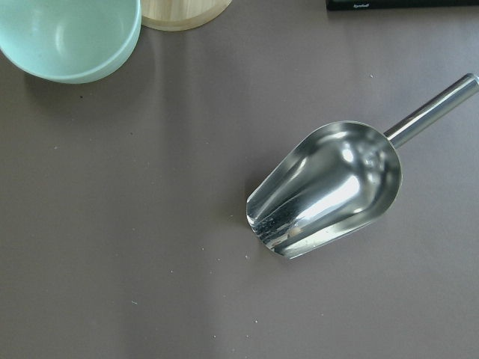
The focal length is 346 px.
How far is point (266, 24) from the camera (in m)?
0.362
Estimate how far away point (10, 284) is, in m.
0.341
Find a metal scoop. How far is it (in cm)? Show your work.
Location: (329, 187)
Edges: (349, 120), (391, 204)
Size in the image = sqrt((391 - 349)^2 + (204 - 120)^2) = 94 px
Physical size: about 8.5 cm
Distance from the camera = focal length * physical size / size in the image = 346 * 8.5 / 94 = 31.3 cm
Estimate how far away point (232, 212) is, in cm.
34.7
